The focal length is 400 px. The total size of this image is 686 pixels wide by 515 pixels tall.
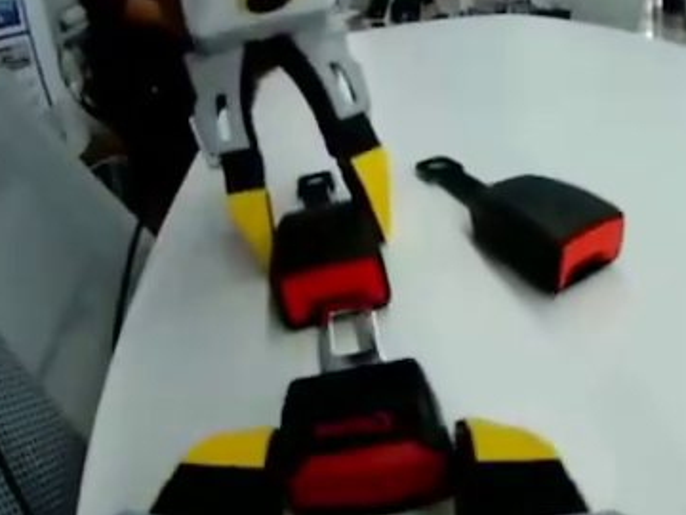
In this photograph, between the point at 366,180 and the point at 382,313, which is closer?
the point at 382,313

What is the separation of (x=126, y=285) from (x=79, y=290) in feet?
0.124

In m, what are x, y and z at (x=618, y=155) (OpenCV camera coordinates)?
(0.221, -0.081, 0.261)

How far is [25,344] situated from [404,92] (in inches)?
18.98

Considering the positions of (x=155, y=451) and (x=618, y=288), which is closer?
(x=155, y=451)

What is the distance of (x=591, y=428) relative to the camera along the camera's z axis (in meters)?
0.111

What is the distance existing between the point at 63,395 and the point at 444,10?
562.0 centimetres

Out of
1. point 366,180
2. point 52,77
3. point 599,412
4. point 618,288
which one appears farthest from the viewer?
point 52,77

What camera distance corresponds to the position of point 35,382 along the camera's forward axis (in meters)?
0.149

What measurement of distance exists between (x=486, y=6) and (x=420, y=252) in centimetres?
559.8

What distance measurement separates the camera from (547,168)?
0.856 ft

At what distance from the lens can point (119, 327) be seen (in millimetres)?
208

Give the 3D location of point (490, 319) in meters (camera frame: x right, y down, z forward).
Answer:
(0.063, 0.027, 0.164)

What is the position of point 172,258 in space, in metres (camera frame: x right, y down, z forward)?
(-0.115, 0.001, 0.254)

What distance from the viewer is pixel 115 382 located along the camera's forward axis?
0.171m

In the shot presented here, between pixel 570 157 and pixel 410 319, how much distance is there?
0.205m

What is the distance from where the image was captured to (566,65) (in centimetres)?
50.0

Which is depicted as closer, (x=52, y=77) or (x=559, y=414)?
(x=559, y=414)

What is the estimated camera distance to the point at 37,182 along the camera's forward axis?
0.678 feet

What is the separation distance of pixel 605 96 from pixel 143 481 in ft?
1.782

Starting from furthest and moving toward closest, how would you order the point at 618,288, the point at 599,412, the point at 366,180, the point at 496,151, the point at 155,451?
the point at 496,151 > the point at 366,180 > the point at 618,288 > the point at 155,451 > the point at 599,412

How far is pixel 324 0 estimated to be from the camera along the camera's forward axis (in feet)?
0.462

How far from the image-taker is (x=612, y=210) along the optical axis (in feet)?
0.498
